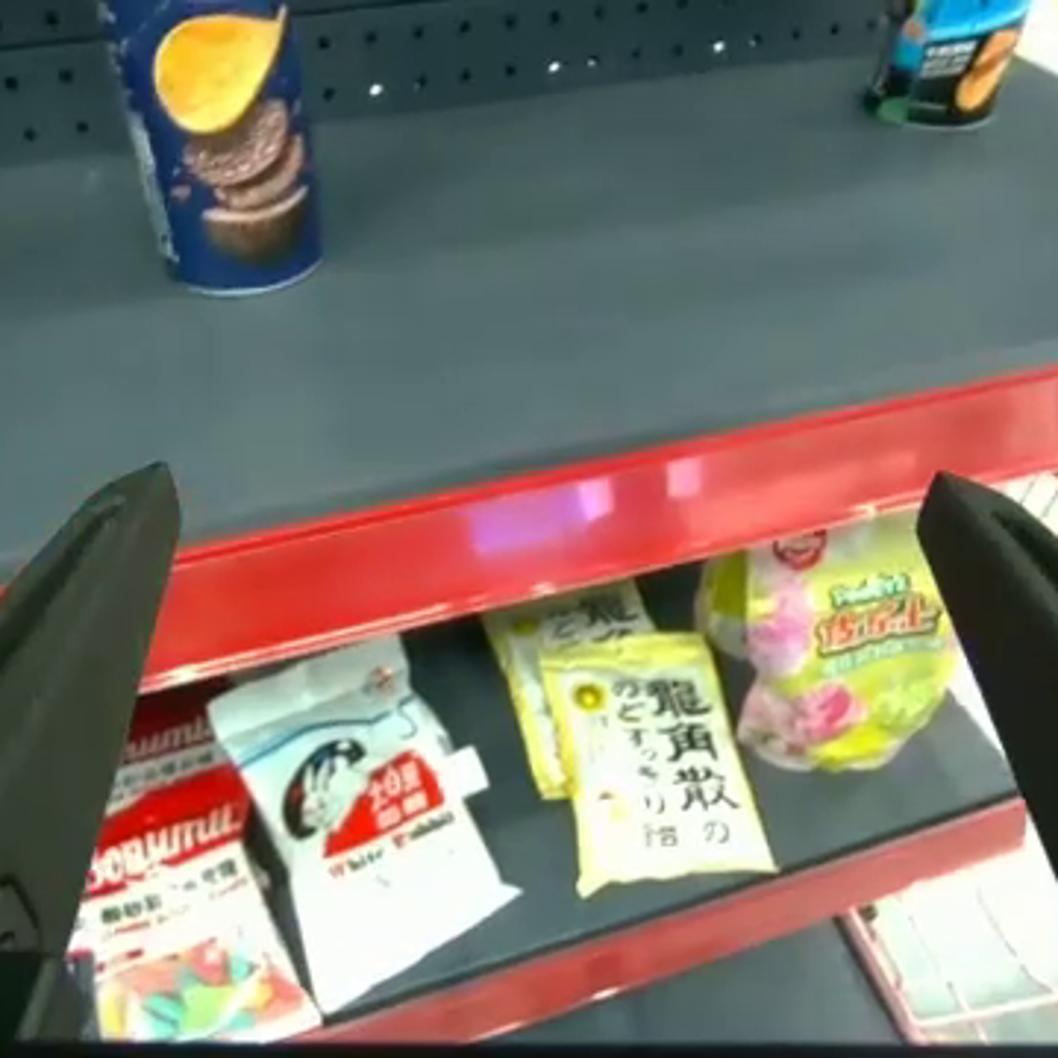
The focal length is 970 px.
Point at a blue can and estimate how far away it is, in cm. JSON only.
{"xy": [201, 48], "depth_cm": 32.1}
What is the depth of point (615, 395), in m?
0.326
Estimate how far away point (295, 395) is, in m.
0.332
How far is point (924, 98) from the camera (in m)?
0.487
